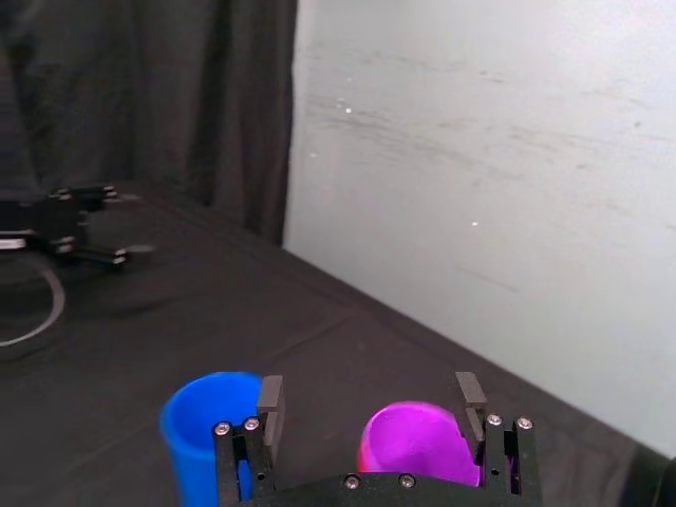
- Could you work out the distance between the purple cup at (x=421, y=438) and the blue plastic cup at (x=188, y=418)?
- approx. 143 millimetres
